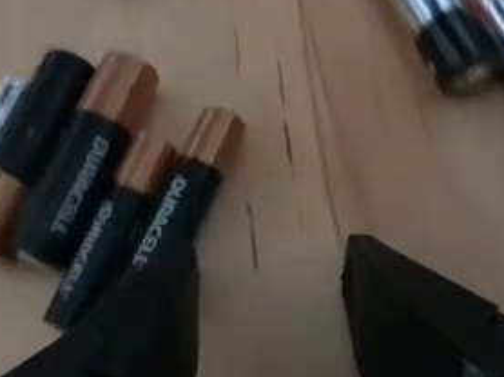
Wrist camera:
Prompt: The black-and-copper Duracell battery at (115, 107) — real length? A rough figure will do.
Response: ~0.05 metres.

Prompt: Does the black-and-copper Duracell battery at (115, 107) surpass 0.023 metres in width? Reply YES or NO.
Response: NO.

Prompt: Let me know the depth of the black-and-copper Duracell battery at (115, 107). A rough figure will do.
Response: ~0.12 metres.

